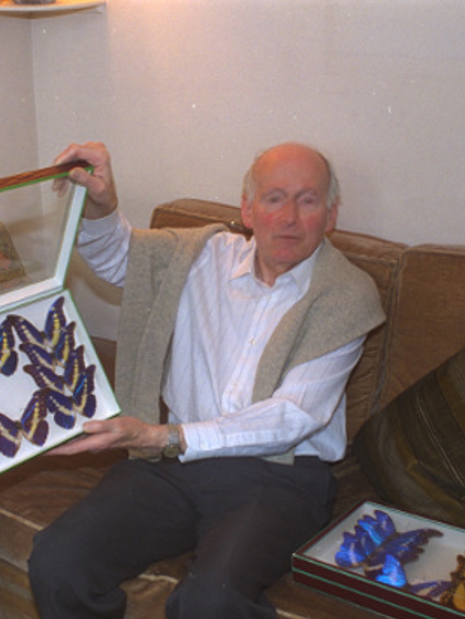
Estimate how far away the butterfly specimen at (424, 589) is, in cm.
153.4
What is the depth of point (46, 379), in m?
1.57
